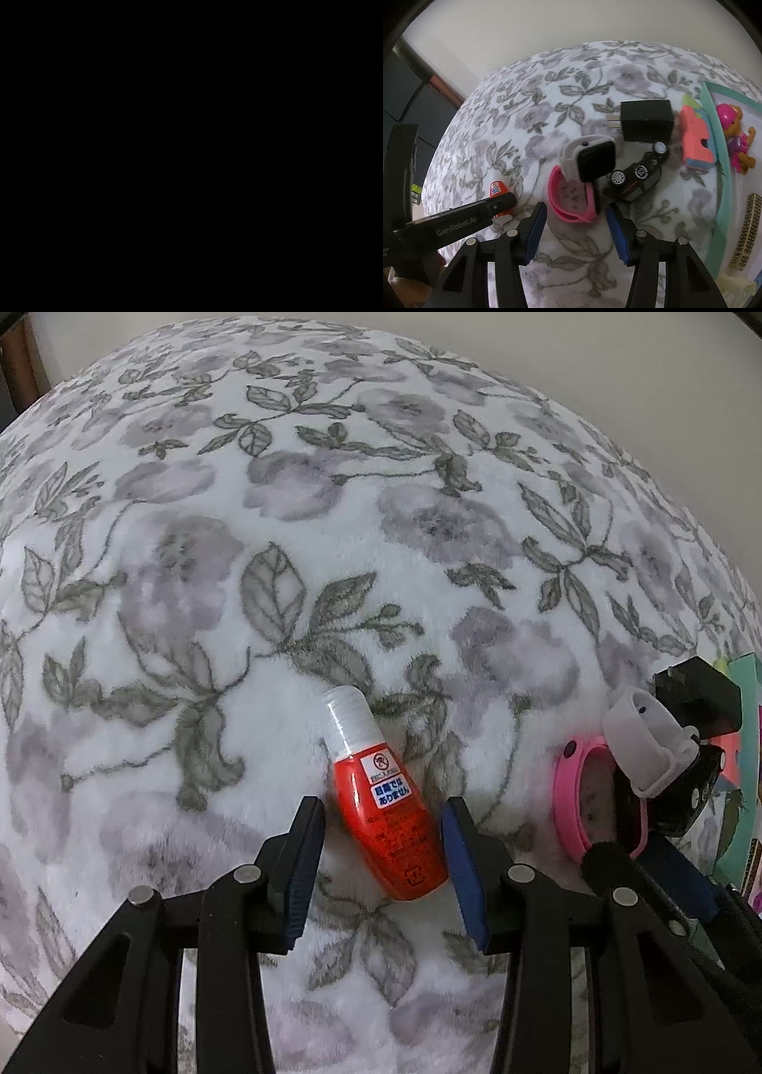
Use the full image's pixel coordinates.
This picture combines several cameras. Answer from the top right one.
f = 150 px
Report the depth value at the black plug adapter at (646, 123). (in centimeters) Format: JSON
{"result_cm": 11.5}
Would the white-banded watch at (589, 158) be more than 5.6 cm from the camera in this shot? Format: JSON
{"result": true}
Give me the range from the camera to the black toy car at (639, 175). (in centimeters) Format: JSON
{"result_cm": 10.4}
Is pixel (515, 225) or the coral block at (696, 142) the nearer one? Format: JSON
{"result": "coral block at (696, 142)"}
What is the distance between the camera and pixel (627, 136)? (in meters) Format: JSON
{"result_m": 0.143}
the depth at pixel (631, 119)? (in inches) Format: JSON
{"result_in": 4.7}
